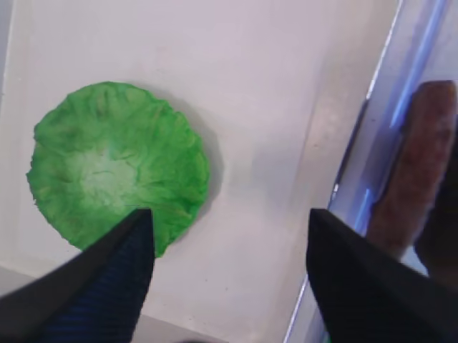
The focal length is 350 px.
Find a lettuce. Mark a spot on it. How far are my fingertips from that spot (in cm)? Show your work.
Where the fingertips would meet: at (229, 232), depth ≈ 12.2 cm
Lettuce: at (118, 164), depth ≈ 22.3 cm
Forward = object depth − fingertip depth = 22.3 − 12.2 = 10.1 cm
Right of the fingertips ≈ -7.1 cm
Down from the fingertips ≈ -2.3 cm
Straight-line distance = √(forward² + right² + down²) = √(10.1² + (-7.1)² + (-2.3)²) = 12.6 cm
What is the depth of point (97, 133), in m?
0.222
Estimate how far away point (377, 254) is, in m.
0.088
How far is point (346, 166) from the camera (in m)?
0.227
